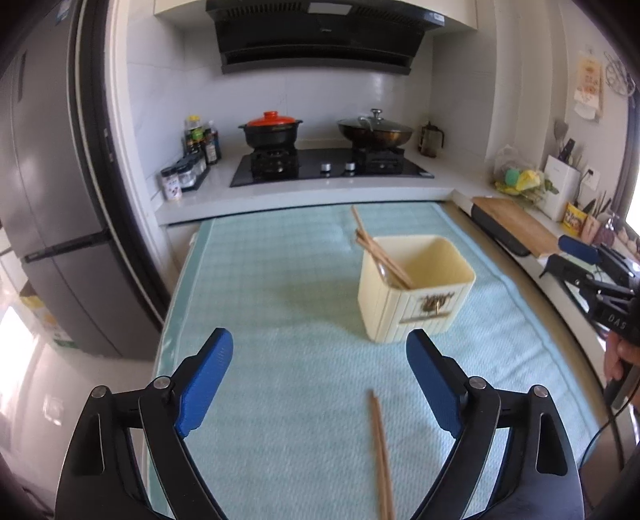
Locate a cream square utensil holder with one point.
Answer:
[419, 289]

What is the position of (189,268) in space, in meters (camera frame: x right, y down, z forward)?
(-0.302, 0.008, 0.528)

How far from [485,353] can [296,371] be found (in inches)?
12.92

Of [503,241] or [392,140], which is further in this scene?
[392,140]

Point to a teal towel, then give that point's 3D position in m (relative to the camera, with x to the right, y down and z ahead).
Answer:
(280,304), at (-0.070, 0.073, 0.448)

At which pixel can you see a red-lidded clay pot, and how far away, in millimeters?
(270, 130), 771 millimeters

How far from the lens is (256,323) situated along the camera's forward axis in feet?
1.359

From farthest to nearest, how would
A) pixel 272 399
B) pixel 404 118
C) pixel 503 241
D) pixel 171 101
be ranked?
pixel 404 118 → pixel 171 101 → pixel 503 241 → pixel 272 399

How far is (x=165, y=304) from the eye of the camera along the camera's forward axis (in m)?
0.790

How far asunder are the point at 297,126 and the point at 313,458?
0.972 m

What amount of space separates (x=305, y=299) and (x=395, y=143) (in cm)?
72.5

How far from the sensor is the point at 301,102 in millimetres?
995

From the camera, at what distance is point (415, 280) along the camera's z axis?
0.442m

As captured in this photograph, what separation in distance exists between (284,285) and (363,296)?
161 mm

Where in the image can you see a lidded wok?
(376, 130)

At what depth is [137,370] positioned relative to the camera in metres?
0.996

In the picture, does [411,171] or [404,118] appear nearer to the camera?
[411,171]

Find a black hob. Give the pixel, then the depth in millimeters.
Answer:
(331,167), 853 millimeters

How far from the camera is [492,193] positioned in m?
0.763

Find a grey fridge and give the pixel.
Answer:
(52, 200)

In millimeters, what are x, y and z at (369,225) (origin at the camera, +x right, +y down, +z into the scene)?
(140, -109, 663)

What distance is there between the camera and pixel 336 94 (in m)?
0.990

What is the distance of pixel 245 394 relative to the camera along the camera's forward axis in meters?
0.312
